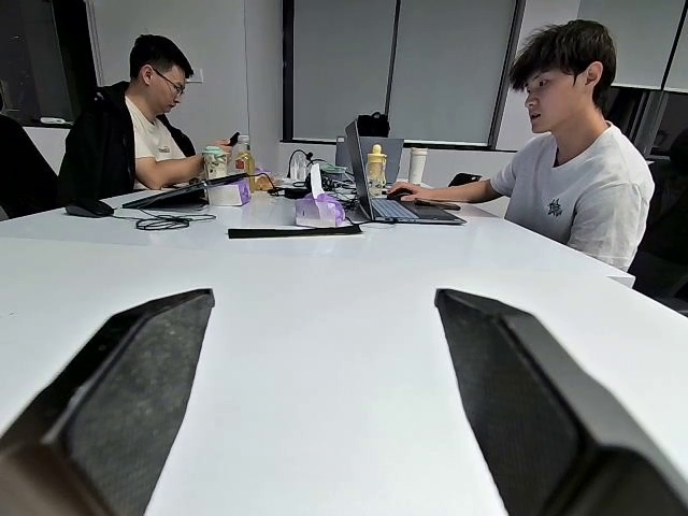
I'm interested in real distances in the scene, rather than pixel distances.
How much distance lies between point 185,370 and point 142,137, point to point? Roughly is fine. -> about 1.27 metres
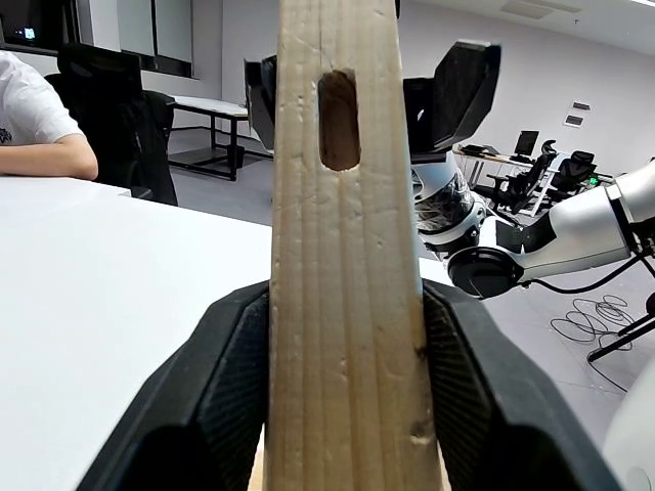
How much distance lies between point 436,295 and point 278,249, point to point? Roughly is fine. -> about 0.04 metres
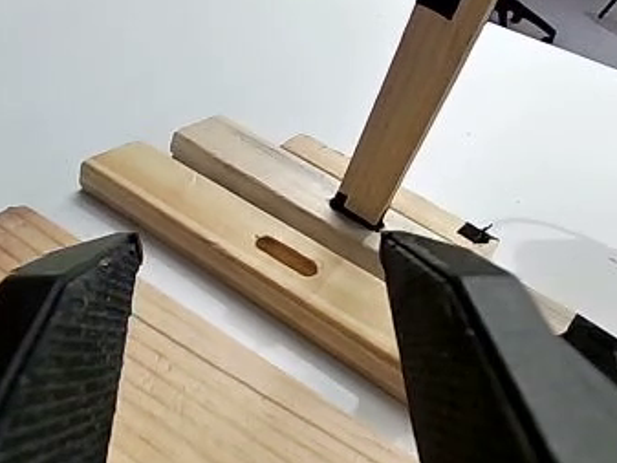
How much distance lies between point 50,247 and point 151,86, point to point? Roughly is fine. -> about 0.20 metres
